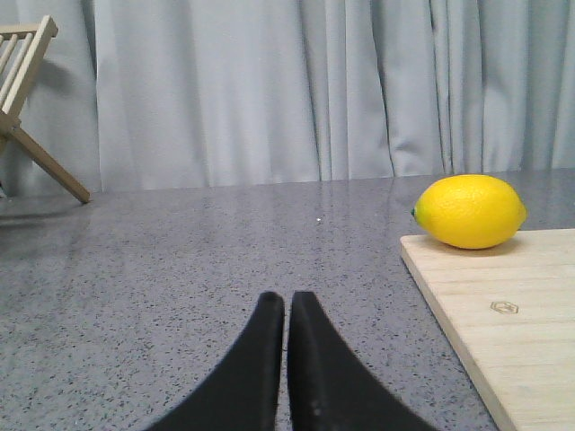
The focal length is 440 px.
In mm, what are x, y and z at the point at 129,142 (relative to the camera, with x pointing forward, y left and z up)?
(738, 262, 92)

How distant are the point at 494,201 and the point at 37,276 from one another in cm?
43.1

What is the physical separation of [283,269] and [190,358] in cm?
14.3

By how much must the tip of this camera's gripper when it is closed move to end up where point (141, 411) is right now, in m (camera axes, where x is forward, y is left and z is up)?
(0.136, 0.082, -0.088)

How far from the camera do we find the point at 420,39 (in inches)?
26.66

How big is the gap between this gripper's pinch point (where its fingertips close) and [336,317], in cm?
22.9

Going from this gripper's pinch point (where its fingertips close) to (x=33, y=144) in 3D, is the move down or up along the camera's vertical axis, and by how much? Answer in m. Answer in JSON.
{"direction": "up", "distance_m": 0.101}

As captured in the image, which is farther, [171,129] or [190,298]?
[171,129]

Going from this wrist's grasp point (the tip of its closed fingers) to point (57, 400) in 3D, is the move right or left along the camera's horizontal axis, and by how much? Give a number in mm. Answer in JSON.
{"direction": "left", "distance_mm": 136}

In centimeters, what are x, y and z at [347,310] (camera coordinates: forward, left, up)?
(34.3, -4.6, -8.7)

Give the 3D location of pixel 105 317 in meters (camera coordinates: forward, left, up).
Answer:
(0.357, 0.146, -0.096)

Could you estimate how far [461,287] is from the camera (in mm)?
327

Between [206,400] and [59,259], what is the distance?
477mm

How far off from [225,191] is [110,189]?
205 millimetres

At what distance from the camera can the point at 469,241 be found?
14.62 inches

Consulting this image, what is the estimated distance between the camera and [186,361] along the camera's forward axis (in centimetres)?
29.4

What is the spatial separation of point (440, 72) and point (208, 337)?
1.829ft

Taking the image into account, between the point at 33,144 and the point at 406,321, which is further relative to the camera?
the point at 33,144

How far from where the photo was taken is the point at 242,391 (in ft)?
0.231

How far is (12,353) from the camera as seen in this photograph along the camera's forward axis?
1.038 ft

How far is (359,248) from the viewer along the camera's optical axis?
0.461m

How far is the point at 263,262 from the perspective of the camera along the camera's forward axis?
439 millimetres

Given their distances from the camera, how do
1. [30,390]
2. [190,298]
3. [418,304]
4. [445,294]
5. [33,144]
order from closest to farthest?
[30,390] → [445,294] → [418,304] → [190,298] → [33,144]

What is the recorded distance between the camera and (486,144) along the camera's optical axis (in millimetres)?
744

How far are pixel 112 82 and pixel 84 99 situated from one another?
5.7 cm

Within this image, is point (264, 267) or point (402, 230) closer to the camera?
point (264, 267)

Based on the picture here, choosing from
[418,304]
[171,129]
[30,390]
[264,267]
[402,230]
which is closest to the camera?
[30,390]
